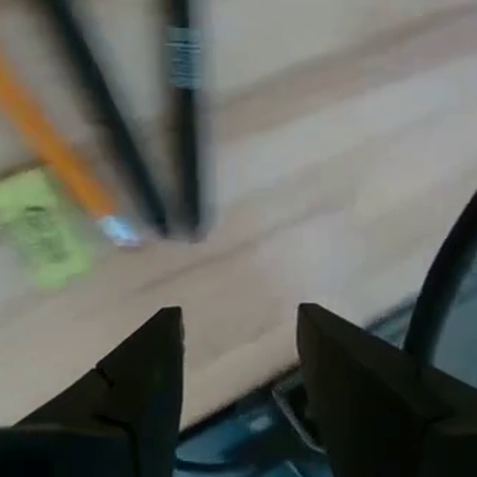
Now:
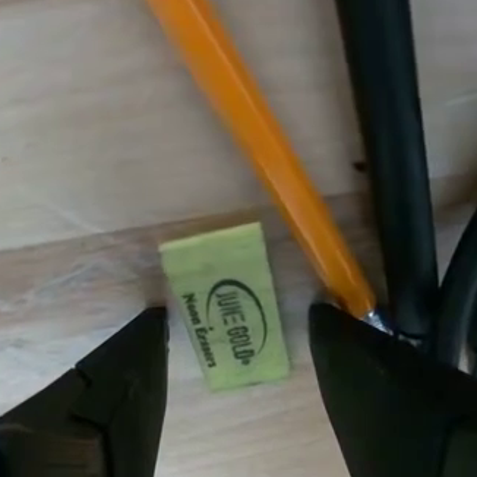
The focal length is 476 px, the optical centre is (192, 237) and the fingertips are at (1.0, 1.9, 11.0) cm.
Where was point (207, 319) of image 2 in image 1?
[24, 237]
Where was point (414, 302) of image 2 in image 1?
[145, 199]
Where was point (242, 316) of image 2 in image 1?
[46, 230]
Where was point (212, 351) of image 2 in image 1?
[35, 259]
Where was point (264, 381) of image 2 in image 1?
[75, 273]
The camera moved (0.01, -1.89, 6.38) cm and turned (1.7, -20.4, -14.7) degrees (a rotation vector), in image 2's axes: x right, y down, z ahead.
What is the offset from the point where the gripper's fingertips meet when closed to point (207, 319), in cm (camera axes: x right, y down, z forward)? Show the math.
Same point in image 1: (24, 237)
Lens distortion: small
With the camera's turn undone = (24, 237) rotated by (-1.7, 20.4, 14.7) degrees = (202, 232)
Disparity in y = 232 - 319 = -87 px
Pixels from centre = 232 - 237 = -5 px
Depth = (focal length × move down - pixels from centre × move ahead) / disparity = (476 × (-1.89) - (-5) × 6.38) / (-87) = (-899.64 - (-31.9)) / (-87) = -867.74 / (-87) = 10.0 cm
Right of the camera = (x - centre x) × depth / focal length = (207 - 192) × 10.0 / 476 = 0.3 cm
Down from the camera = (y - centre y) × depth / focal length = (319 - 237) × 10.0 / 476 = 1.7 cm
Offset = (right, down, depth) - fingertips = (0.3, 1.7, 10.0) - (1.0, 1.9, 11.0) = (-0.7, -0.2, -1.0) cm
Between the fingers? yes
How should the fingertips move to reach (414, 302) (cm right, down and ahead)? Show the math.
Same point in image 1: (145, 199)
Lens distortion: small
With the camera's turn undone = (145, 199) rotated by (-1.7, 20.4, 14.7) degrees = (325, 223)
Disparity in x = 325 - 414 = -89 px
Pixels from centre = 325 - 192 = 133 px
Depth = (focal length × move right - pixels from centre × move ahead) / disparity = (476 × 0.01 - 133 × 6.38) / (-89) = (4.76 - 848.54) / (-89) = -843.78 / (-89) = 9.5 cm
Right of the camera = (x - centre x) × depth / focal length = (414 - 192) × 9.5 / 476 = 4.4 cm
Down from the camera = (y - centre y) × depth / focal length = (302 - 237) × 9.5 / 476 = 1.3 cm
Offset = (right, down, depth) - fingertips = (4.4, 1.3, 9.5) - (1.0, 1.9, 11.0) = (3.4, -0.6, -1.5) cm
Between the fingers? maybe
